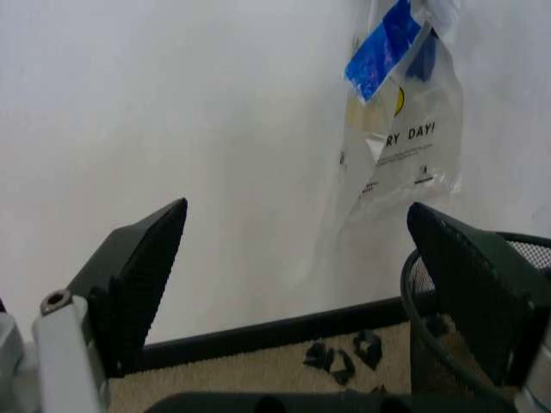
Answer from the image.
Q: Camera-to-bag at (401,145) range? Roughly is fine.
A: 52 cm
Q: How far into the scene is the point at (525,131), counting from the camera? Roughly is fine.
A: 53 cm
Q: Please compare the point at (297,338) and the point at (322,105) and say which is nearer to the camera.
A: The point at (322,105)
